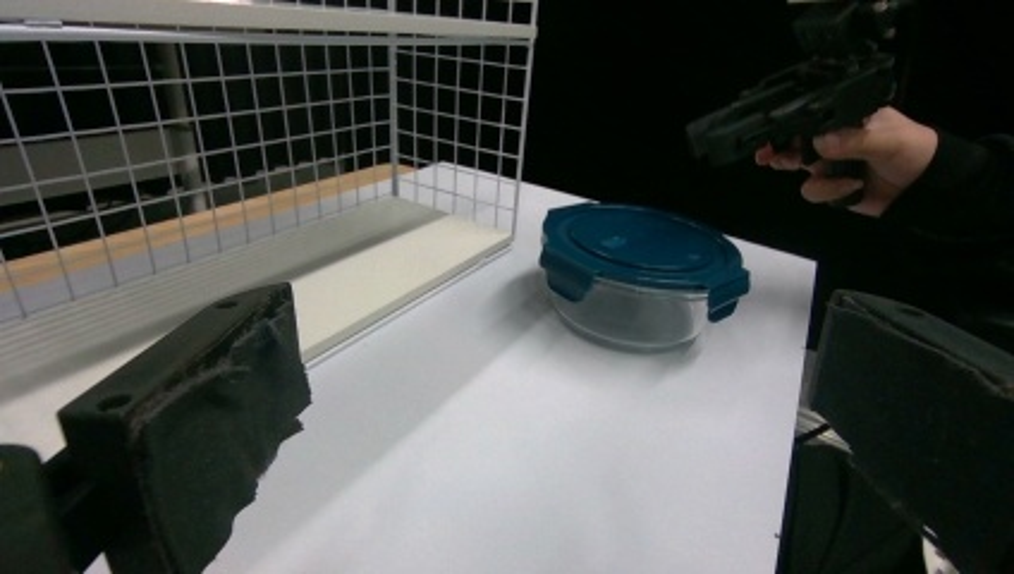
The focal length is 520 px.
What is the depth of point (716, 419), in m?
0.31
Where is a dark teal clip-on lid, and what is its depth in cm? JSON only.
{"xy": [634, 245], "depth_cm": 36.6}
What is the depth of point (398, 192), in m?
0.58
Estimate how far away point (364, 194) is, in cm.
57.3
